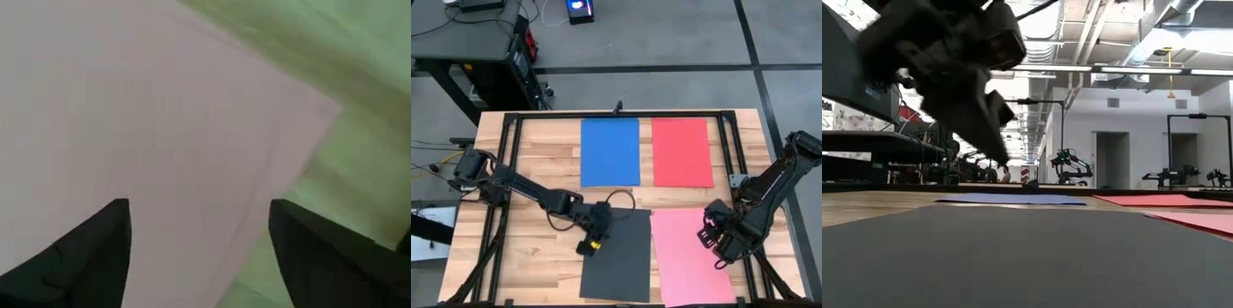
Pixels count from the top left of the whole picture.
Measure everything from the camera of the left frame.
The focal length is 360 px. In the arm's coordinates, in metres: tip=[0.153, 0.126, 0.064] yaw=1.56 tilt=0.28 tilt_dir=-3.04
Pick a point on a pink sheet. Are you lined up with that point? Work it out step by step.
Pink sheet: pixel (19, 120)
Where the gripper would land: (196, 177)
Offset right in the image ≈ -0.091 m
Offset up in the image ≈ 0.029 m
Image right, in the arm's axes = (cos(yaw), sin(yaw)) = (cos(1.56), sin(1.56)) = (0.011, 1.000)
Image up, in the arm's axes = (-sin(yaw), cos(yaw)) = (-1.000, 0.011)
Move = offset right * image right + offset up * image up = -0.091 * (0.011, 1.000) + 0.029 * (-1.000, 0.011) = (-0.030, -0.091) m
Target = tip + move = (0.153, 0.126) + (-0.030, -0.091) = (0.123, 0.035) m
Distance to move = sqrt((-0.030)^2 + (-0.091)^2) = 0.096 m
Lined up (within 0.02 m)? 0.096 >= 0.02, so no
